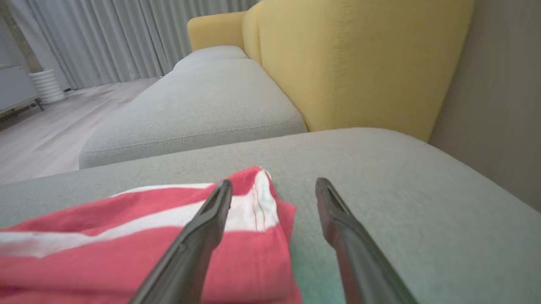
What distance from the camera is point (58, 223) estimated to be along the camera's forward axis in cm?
17.2

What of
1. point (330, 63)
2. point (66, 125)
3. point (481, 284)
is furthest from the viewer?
point (66, 125)

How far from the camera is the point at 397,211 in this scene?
18.9cm

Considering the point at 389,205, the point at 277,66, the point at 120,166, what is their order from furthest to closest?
the point at 277,66 > the point at 120,166 > the point at 389,205

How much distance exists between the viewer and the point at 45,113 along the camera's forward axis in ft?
6.750

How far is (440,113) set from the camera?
521 millimetres

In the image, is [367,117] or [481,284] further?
[367,117]

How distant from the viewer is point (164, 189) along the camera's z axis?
20.7 cm

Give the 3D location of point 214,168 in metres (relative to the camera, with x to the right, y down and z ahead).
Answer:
(-0.072, -0.001, 0.269)

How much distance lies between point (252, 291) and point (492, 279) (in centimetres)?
16.5

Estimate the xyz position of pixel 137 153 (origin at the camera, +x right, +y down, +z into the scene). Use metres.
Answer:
(-0.296, -0.034, 0.461)

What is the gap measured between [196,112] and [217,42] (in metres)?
2.239

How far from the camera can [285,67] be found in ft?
2.364

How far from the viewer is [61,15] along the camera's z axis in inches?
98.53

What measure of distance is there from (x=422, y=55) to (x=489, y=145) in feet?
0.806

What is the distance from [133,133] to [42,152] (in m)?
1.392

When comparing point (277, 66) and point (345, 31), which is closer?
point (345, 31)

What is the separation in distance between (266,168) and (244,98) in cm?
38.1

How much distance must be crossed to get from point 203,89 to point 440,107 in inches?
25.71

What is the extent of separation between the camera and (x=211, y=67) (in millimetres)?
1022

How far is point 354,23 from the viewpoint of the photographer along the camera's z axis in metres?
0.370

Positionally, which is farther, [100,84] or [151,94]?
[100,84]

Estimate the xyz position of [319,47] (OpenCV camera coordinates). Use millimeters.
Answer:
(103, -260, 442)
